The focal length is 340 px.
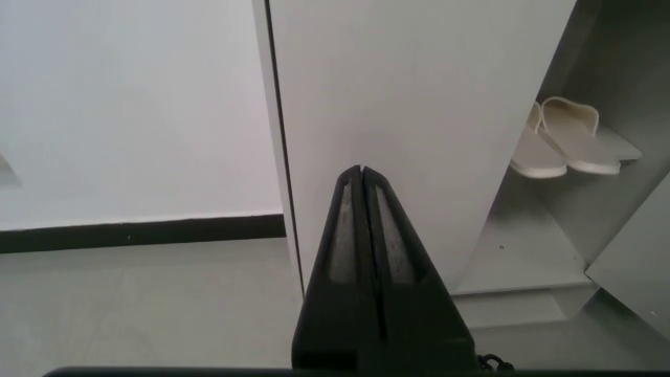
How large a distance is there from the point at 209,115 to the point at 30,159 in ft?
1.138

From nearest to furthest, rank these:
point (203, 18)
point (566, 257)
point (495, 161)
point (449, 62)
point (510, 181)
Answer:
point (449, 62) < point (495, 161) < point (203, 18) < point (566, 257) < point (510, 181)

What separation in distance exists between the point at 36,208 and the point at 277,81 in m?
0.711

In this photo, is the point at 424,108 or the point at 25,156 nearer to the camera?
the point at 424,108

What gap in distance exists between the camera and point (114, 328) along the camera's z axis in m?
0.637

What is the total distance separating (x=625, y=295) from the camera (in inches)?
19.71

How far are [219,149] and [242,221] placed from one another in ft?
0.589

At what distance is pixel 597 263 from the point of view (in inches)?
20.72

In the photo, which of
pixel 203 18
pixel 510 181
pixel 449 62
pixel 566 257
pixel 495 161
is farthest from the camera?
pixel 510 181

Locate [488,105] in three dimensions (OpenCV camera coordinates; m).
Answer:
(0.138, -0.078, 0.307)

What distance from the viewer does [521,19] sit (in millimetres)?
261

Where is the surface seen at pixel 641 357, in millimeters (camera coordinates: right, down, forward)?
(537, 289, 598)

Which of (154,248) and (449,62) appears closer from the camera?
(449,62)

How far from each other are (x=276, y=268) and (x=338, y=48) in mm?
550

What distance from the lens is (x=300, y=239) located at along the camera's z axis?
1.289 feet

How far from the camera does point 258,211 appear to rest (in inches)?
28.89

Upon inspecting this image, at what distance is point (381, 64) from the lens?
0.272m

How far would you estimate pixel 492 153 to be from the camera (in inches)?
13.56

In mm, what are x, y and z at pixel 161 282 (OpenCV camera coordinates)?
(-354, 184, 701)

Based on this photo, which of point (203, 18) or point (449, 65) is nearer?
point (449, 65)

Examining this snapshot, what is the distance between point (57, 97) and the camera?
549 millimetres

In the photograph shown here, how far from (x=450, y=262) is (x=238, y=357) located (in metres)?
0.402

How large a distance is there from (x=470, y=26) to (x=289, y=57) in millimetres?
140
